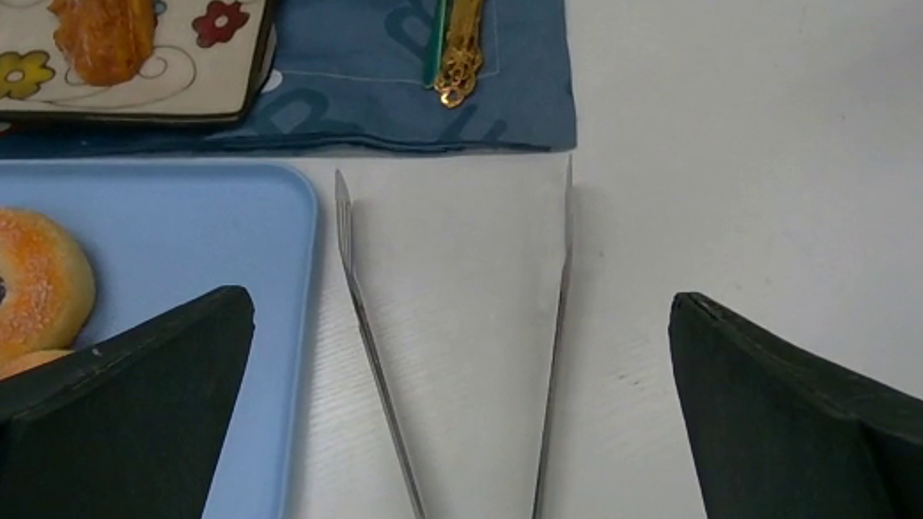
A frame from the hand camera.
Should you shift left or right to be lined up with the donut @ (x=15, y=248)?
A: right
B: left
B
Does the end effector need a leftward or rightward shift to align with the blue tray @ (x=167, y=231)?
A: left
B: right
A
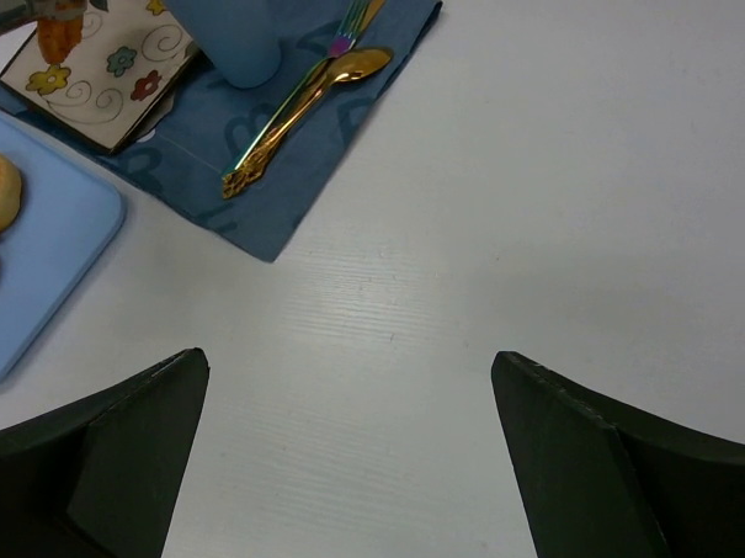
Should you shift left or right to be lined up with the blue tray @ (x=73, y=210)?
A: left
B: right
A
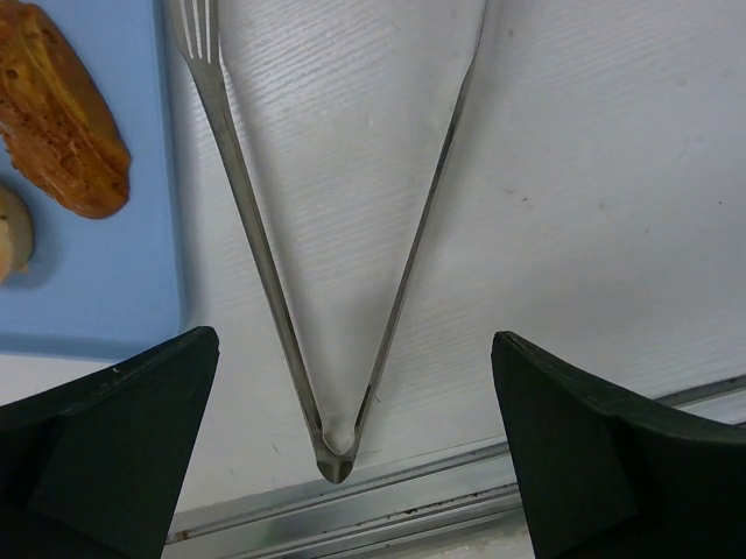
Should you shift left or right to be lined up with the blue tray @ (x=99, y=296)?
A: left
B: right
A
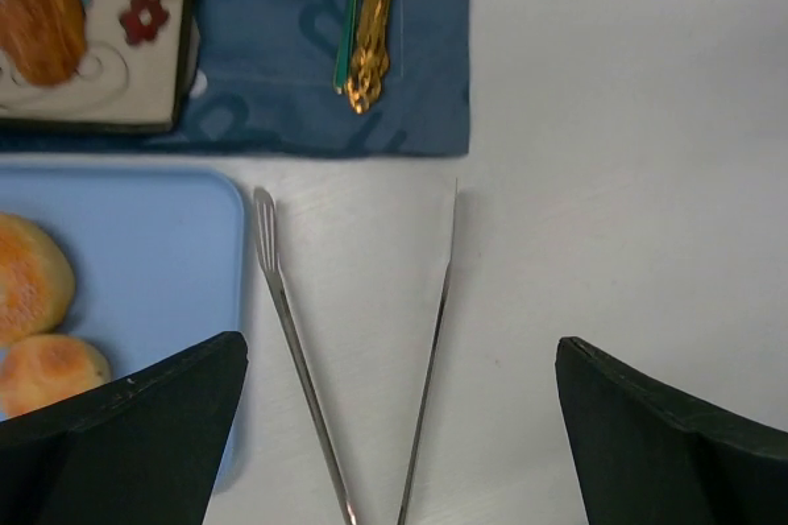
Should you shift left or right to be lined up with the bread @ (x=42, y=13)?
A: left
B: right
A
